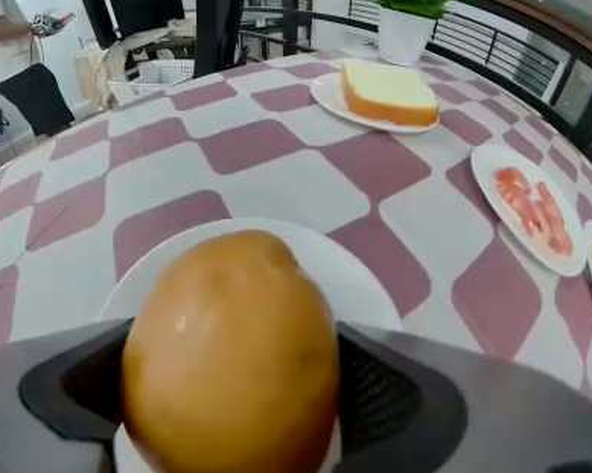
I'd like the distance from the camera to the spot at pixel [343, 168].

18.8 centimetres.

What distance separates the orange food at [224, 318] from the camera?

5.8 centimetres.

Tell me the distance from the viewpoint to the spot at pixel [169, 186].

15.9 centimetres.

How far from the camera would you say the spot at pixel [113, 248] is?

12.3 centimetres.

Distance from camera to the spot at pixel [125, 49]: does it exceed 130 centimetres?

No.

